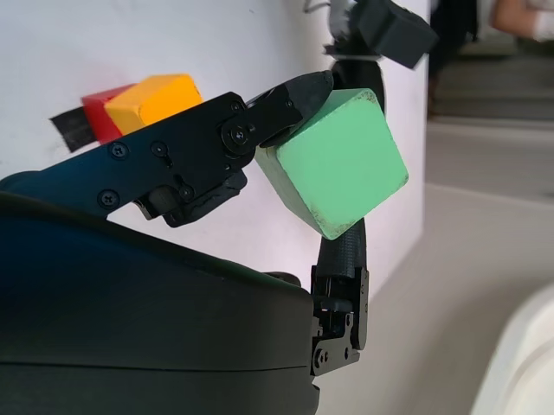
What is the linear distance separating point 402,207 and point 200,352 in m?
0.81

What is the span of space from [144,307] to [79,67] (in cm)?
27.6

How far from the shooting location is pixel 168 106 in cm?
22.3

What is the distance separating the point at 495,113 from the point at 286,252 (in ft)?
4.99

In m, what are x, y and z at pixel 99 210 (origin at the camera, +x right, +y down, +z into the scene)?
(-0.038, 0.000, 0.070)

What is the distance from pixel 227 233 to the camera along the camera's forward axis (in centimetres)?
42.4

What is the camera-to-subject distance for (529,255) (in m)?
0.84

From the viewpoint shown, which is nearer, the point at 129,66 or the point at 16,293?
the point at 16,293

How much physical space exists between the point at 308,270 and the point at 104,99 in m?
0.42

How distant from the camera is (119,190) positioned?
7.2 centimetres

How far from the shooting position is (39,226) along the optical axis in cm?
4.8

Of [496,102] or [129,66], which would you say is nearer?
[129,66]

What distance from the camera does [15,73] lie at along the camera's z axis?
236 mm

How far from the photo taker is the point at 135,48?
28.8cm

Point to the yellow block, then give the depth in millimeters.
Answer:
[159, 96], 217 millimeters

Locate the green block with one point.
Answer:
[336, 161]

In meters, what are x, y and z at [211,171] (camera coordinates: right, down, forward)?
(-0.018, -0.009, 0.086)

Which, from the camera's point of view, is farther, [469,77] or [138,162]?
[469,77]

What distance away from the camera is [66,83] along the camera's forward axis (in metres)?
0.26
